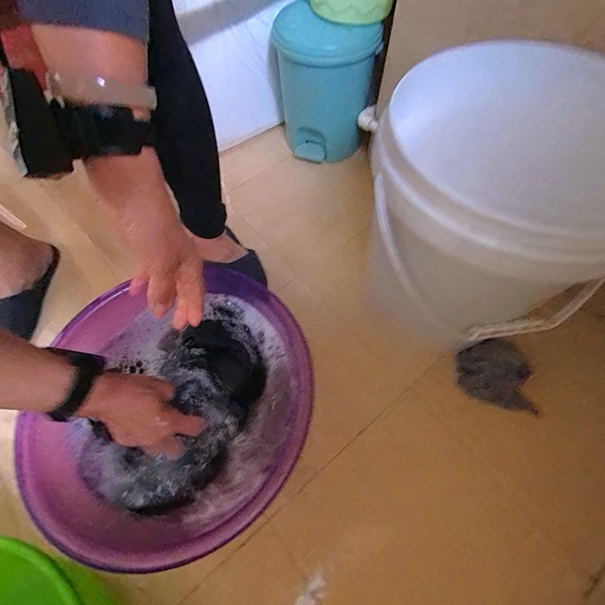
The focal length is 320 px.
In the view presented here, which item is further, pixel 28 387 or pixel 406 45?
pixel 406 45

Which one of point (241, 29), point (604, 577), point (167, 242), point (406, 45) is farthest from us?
point (241, 29)

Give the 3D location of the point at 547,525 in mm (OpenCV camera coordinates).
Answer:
(338, 307, 434)

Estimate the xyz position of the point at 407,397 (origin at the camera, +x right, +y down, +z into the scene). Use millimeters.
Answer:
(175, 158, 525)

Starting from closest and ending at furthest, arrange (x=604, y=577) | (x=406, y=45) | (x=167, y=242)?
(x=167, y=242), (x=604, y=577), (x=406, y=45)

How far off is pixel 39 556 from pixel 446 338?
1.967 feet

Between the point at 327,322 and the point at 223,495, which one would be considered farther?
the point at 327,322

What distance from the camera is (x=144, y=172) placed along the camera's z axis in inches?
10.61

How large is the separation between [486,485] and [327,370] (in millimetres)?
288

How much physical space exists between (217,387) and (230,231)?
1.240 feet

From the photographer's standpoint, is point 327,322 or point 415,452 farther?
point 327,322

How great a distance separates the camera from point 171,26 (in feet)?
1.14

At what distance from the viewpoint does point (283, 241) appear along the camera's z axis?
2.309 ft

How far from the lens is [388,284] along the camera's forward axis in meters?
0.60

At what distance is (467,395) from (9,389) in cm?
58.9

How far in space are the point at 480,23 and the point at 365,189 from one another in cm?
32.0

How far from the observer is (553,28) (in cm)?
41.9

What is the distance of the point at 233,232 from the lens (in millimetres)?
703

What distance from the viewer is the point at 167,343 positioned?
497mm

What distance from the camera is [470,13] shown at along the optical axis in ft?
1.56

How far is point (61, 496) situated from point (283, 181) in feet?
2.35

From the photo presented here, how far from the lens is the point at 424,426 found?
49.8 centimetres

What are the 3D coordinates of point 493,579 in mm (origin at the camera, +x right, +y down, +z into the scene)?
(245, 354, 404)
